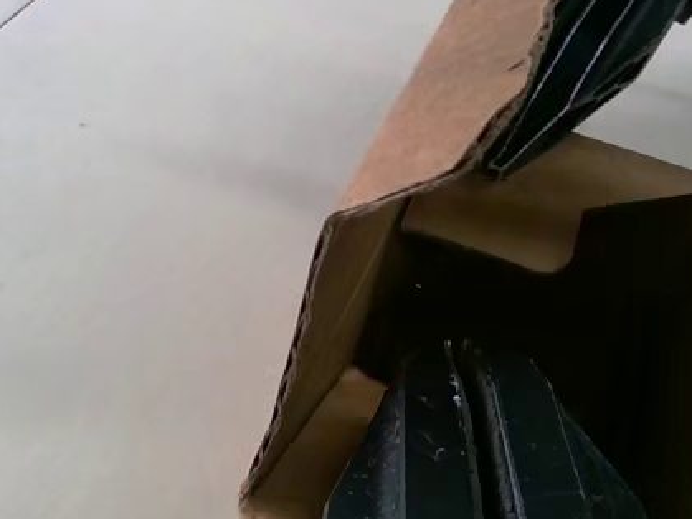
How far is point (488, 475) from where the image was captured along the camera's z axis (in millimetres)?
64

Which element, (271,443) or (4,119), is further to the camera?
(4,119)

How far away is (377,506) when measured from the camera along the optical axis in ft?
0.20

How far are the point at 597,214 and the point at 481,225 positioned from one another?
23mm

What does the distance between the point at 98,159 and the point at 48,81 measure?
4.3cm

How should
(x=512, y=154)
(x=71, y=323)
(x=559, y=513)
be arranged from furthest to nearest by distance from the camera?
(x=71, y=323) > (x=512, y=154) > (x=559, y=513)

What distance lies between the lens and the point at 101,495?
0.453 feet

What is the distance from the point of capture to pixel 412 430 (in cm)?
6.7

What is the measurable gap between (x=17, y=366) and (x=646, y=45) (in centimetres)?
15.6

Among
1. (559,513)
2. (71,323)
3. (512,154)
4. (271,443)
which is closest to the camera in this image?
(559,513)

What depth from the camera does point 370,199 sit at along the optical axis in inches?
2.99

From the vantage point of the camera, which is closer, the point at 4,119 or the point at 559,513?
the point at 559,513

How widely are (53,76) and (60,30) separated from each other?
0.089 ft

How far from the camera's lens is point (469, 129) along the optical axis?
73 millimetres

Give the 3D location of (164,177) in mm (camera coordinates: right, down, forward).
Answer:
(-55, -25, 206)

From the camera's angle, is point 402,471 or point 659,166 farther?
point 659,166

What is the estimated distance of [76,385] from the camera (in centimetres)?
15.7

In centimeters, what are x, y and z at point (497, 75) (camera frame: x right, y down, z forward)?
(1.9, -2.2, 8.0)

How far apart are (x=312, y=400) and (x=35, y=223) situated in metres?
0.13

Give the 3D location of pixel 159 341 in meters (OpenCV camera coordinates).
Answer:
(-0.047, 0.021, 0.168)

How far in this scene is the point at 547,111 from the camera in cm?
11.7

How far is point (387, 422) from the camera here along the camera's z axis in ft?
0.23
